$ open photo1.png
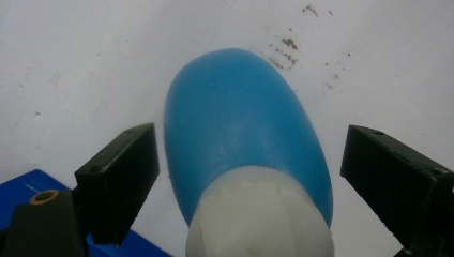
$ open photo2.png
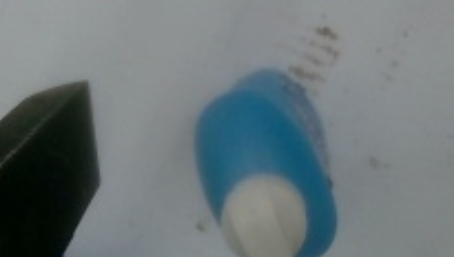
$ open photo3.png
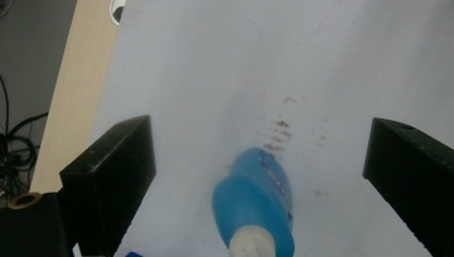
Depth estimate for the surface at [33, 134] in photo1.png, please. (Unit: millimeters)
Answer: 250
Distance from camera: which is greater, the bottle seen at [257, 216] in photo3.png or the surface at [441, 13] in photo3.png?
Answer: surface at [441, 13] in photo3.png
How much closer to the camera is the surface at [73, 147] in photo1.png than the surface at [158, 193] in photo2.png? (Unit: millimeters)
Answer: 141
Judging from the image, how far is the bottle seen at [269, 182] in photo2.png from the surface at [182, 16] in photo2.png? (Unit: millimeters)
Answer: 212
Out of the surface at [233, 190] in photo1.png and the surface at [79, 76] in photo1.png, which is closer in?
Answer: surface at [233, 190] in photo1.png
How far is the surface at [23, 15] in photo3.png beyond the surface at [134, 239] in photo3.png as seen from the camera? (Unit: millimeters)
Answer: 787
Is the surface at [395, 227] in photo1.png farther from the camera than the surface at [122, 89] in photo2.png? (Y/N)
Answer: N
